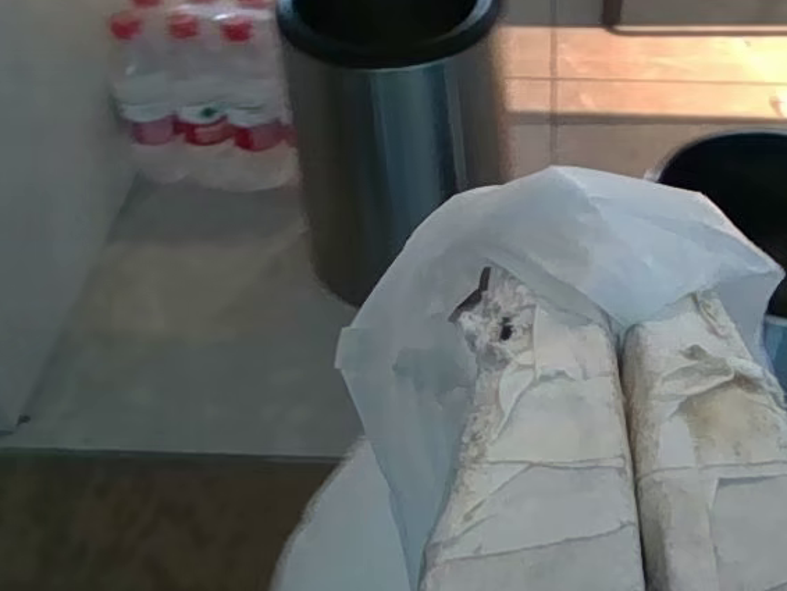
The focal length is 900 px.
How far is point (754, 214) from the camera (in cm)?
77.4
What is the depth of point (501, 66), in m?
0.86
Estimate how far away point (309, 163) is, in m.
0.90
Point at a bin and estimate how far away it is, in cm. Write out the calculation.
Position in the image: (392, 6)
Endpoints: (295, 135), (504, 106)
Apparent size = √((504 - 295)² + (135 - 106)²) = 211 px
Actual size ≈ 20.2 cm
Distance from the camera = focal length × actual size / apparent size = 900 × 20.2 / 211 = 86.2 cm
